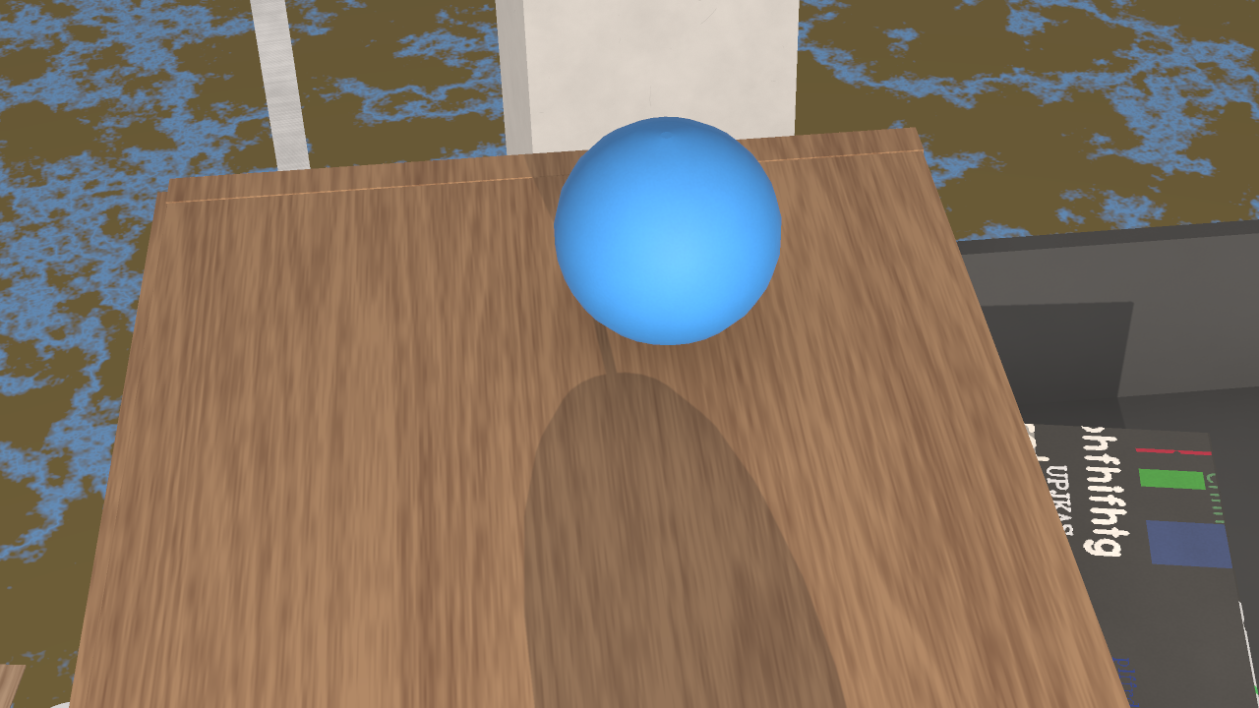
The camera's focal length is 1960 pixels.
<question>Is the ball at (667, 231) nearer than 10 inches to the camera or not?</question>
<answer>No</answer>
<question>How much distance separates the camera from pixel (35, 293), in inches? Roughly is fine. Just the number.</question>
<answer>95</answer>
<question>Check: pixel (314, 322) nearer than 40 inches to camera?</question>
<answer>Yes</answer>
<question>Work out which of pixel (366, 223) and pixel (70, 648) is closer to the camera.</question>
<answer>pixel (366, 223)</answer>
<question>What's the range from the camera to pixel (945, 383), in inches? Roughly is fine. Just the number.</question>
<answer>22</answer>
<question>How far is the ball at (667, 231) located from pixel (945, 383), in inches? Roughly is fine. Just the number.</question>
<answer>4</answer>
<question>What's the camera depth reading for pixel (459, 298), in inches? Roughly is fine. Just the number.</question>
<answer>24</answer>
